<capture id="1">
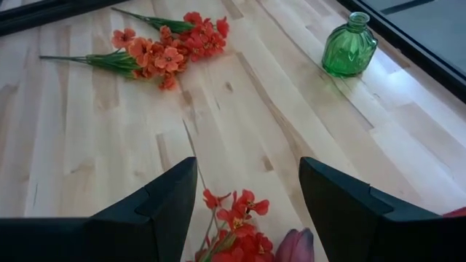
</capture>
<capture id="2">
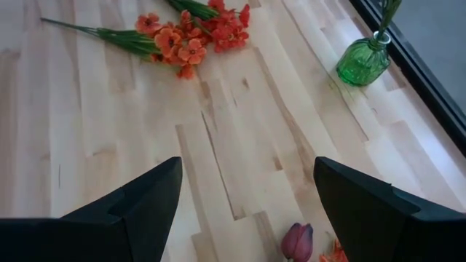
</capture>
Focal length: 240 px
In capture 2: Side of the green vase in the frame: right.
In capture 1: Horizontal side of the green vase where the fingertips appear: left
